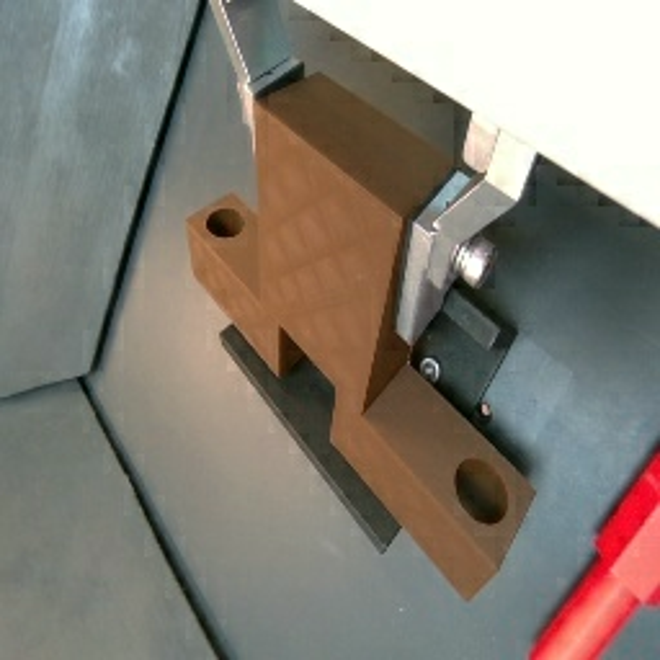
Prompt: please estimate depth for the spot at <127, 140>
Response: 0.300 m

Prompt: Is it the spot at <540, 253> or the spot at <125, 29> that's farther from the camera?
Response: the spot at <125, 29>

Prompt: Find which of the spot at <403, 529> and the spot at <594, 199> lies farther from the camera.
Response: the spot at <403, 529>

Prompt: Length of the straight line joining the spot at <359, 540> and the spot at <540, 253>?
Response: 0.139 m

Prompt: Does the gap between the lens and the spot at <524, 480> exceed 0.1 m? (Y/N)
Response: Y

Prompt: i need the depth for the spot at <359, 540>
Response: 0.215 m

